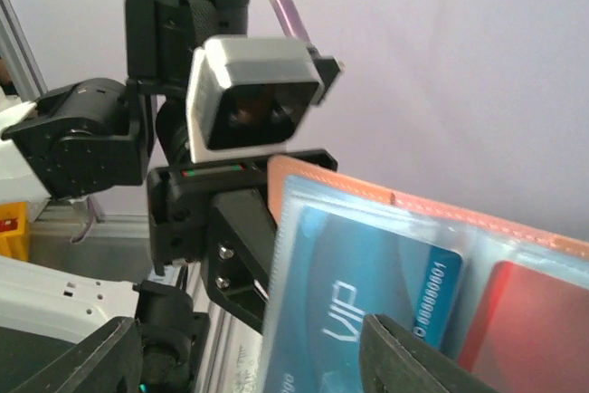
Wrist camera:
To move the card holder at (539, 310) farther from the frame's centre, would a right or left pan of the camera help?
Answer:
left
Which way should the camera pan to bring the card holder at (539, 310) to the centre of the view, right or left?
Answer:
right
